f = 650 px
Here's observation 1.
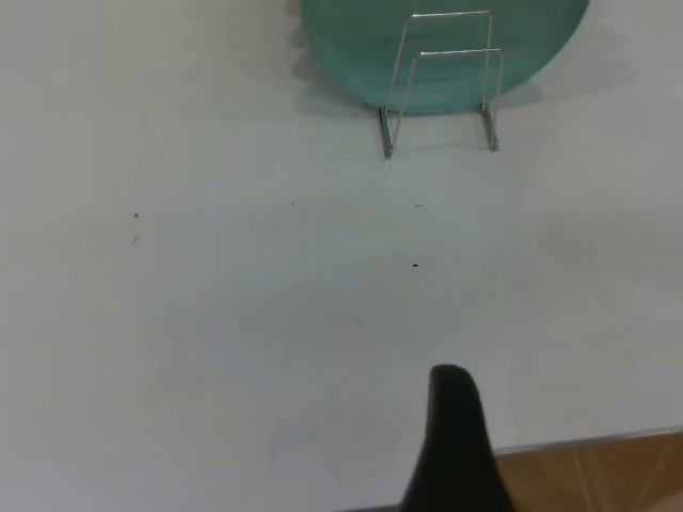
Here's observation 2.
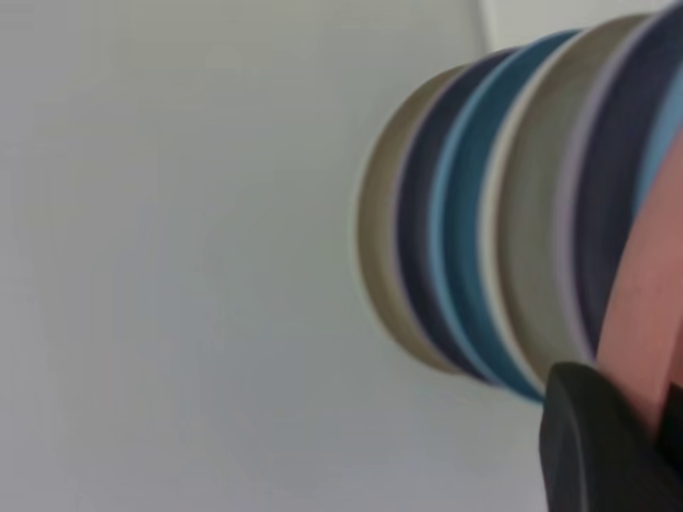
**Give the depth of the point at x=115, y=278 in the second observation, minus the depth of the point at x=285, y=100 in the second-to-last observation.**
-0.130 m.

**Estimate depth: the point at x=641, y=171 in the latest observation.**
0.254 m.

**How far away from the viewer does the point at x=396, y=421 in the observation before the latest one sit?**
0.424 m.

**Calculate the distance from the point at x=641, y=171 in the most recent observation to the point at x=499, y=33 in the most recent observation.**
0.279 m.

